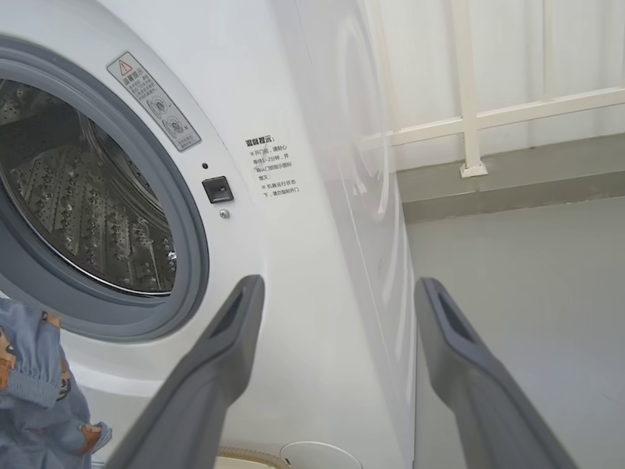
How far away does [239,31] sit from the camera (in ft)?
0.748

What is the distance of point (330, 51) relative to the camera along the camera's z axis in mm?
311

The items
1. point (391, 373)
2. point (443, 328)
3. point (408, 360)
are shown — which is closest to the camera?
point (443, 328)

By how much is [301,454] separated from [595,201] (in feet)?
3.007

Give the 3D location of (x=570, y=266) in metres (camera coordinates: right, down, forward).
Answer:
(0.525, 0.065, 0.755)

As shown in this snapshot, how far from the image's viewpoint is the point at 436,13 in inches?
34.66

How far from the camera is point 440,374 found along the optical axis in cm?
8.5

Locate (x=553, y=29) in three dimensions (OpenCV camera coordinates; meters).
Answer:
(0.568, -0.482, 0.857)

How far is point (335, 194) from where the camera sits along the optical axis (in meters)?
0.289

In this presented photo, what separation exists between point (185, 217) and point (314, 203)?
126 mm

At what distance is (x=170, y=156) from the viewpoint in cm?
31.0

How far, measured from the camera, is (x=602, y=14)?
81.7 cm

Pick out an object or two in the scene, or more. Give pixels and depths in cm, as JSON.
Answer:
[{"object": "white railing", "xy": [468, 100], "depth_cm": 93.0}]

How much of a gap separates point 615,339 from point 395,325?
0.397 metres

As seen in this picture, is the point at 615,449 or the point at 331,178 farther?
the point at 615,449

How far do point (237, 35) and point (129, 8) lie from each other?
0.237 feet

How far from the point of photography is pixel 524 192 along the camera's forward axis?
3.132 ft
